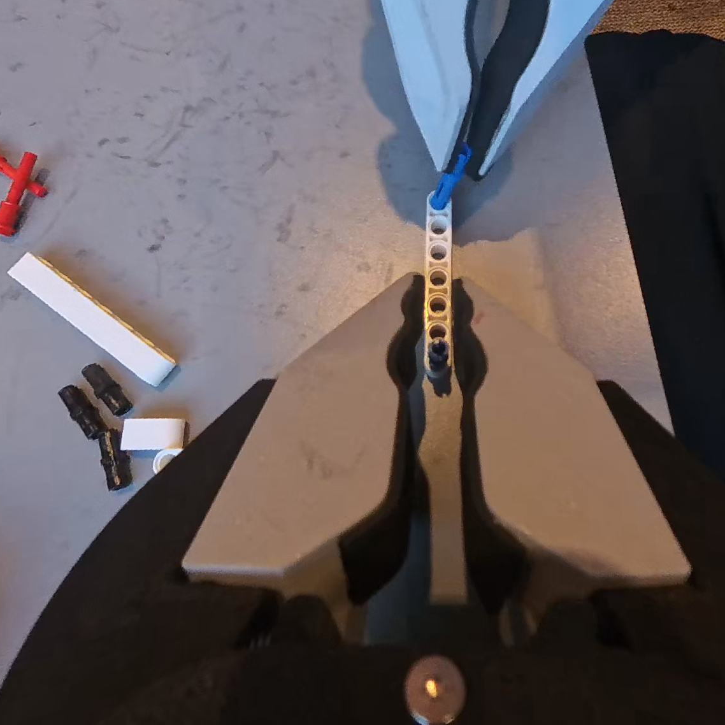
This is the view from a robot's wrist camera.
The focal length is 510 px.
[INFO] depth to the white holed beam seen at column 437, row 250: 14.8 cm
[INFO] distance from the point at column 422, row 414 to the white holed beam seen at column 437, row 250: 4.8 cm
[INFO] true distance the point at column 464, row 687 to the black pin seen at column 436, row 353: 9.3 cm
[INFO] front-most of the point at column 574, row 97, the point at column 400, row 441: the point at column 400, row 441
[INFO] depth to the black pin seen at column 436, row 353: 13.7 cm
[INFO] the point at column 462, row 261 depth (from camera): 15.2 cm
[INFO] deeper of the point at column 422, row 414 and the point at column 224, row 153: the point at column 224, row 153
